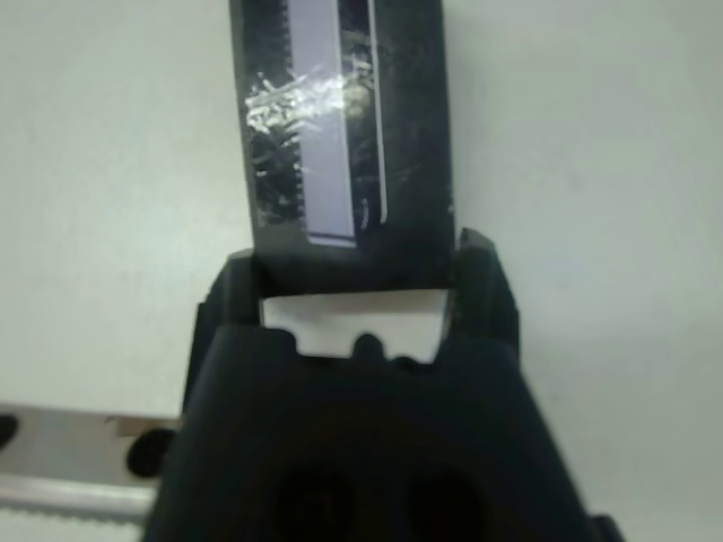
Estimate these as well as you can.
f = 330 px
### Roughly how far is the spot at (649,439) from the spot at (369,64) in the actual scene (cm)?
14.8 centimetres

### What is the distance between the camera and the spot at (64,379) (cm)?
12.3 centimetres

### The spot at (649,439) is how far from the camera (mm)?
108 millimetres

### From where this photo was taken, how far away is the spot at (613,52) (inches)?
4.8 inches

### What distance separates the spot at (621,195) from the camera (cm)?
11.6 centimetres

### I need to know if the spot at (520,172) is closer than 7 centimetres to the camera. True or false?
false

